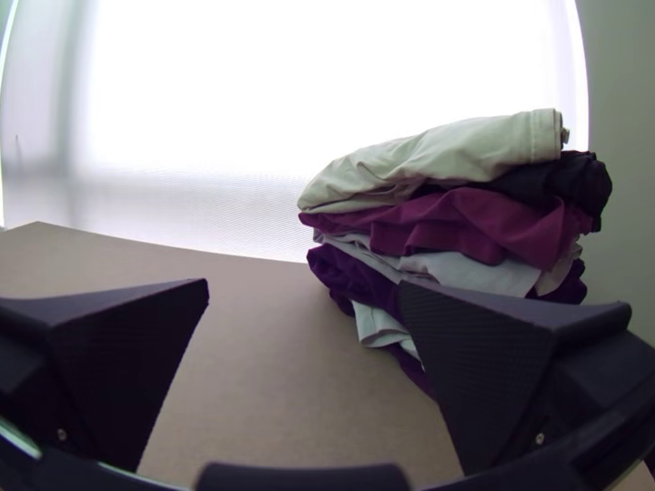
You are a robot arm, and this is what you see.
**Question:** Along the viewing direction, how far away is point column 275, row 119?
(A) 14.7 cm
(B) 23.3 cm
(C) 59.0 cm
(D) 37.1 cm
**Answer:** (C) 59.0 cm

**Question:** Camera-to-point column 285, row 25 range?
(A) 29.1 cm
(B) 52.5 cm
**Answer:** (B) 52.5 cm

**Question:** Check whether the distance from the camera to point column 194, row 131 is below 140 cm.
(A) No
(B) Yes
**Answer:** (B) Yes

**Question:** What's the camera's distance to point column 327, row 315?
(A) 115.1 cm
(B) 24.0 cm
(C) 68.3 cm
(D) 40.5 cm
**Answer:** (D) 40.5 cm

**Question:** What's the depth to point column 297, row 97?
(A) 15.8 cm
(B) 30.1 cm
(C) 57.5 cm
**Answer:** (C) 57.5 cm

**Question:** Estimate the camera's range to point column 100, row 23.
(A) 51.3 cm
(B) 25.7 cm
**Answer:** (A) 51.3 cm

